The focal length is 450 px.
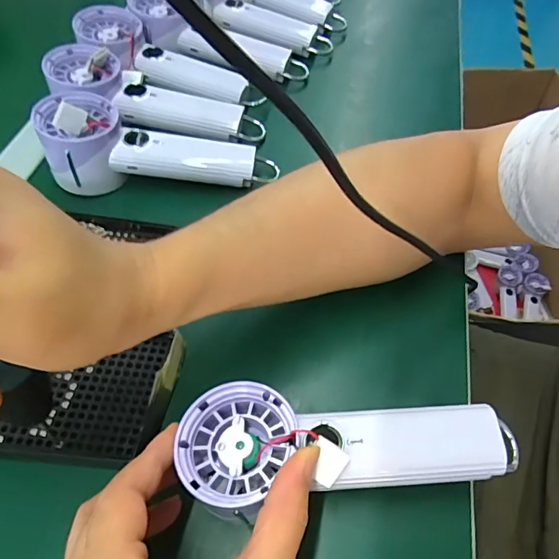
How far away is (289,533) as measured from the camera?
20.0 centimetres

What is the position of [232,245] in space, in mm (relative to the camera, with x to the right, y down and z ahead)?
(-22, -17, 234)

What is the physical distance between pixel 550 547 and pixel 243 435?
0.278 meters

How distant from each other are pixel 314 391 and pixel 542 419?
9.51 inches

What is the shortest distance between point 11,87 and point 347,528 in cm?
136.8

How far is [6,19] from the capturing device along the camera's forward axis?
1.130 m

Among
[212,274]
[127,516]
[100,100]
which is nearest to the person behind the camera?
[127,516]

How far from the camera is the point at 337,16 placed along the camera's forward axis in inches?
22.99

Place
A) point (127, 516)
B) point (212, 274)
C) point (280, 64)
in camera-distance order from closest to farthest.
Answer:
point (127, 516), point (212, 274), point (280, 64)

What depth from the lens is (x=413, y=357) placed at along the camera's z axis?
311 mm

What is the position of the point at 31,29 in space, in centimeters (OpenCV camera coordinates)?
(-56.9, -58.4, 115.7)

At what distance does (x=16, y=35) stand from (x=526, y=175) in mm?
1277

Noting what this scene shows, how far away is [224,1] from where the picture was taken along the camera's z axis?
1.783 feet

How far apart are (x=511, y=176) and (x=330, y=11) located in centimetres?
42.3

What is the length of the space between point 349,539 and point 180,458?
0.109 meters

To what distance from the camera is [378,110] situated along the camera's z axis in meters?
0.592

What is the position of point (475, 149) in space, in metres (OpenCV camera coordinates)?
(0.138, -0.091, 0.306)

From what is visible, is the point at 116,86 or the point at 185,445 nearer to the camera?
the point at 185,445

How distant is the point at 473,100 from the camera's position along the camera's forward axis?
44.10 inches

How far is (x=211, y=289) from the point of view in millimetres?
237

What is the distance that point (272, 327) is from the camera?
1.100 feet

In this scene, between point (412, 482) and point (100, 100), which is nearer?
point (412, 482)
